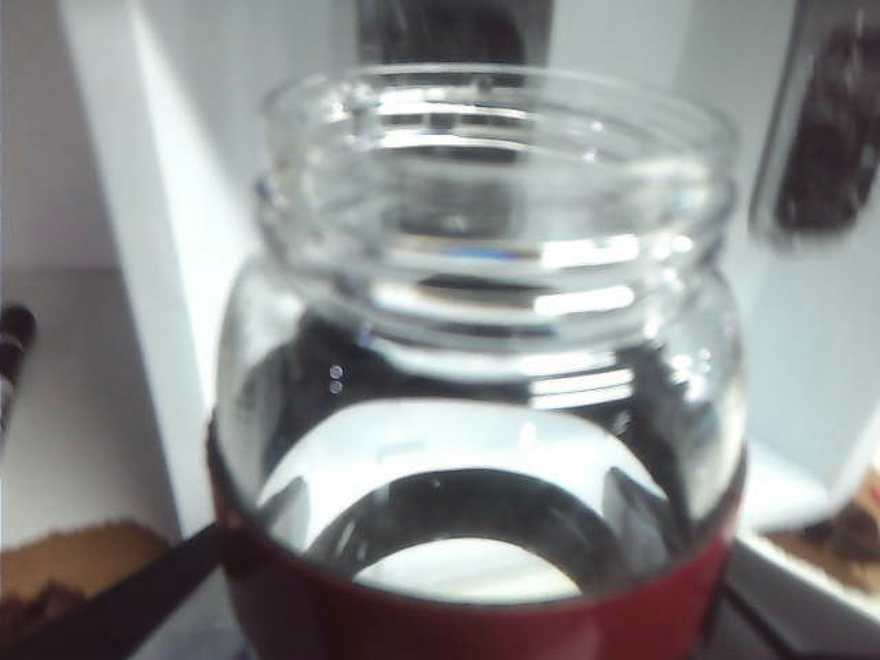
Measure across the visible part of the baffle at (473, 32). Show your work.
True span ≈ 4.0 cm
Edges: (358, 32), (549, 32)
Span in pixels = 549 - 358 = 191 px
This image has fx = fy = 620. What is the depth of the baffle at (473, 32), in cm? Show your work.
Distance from the camera = focal length · true span / span in pixels = 620 · 4.0 / 191 = 13.0 cm
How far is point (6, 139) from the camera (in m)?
0.37
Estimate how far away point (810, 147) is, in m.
0.15
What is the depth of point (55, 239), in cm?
41.2
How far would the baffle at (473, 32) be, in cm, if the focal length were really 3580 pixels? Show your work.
Distance from the camera = focal length · true span / span in pixels = 3580 · 4.0 / 191 = 75.0 cm
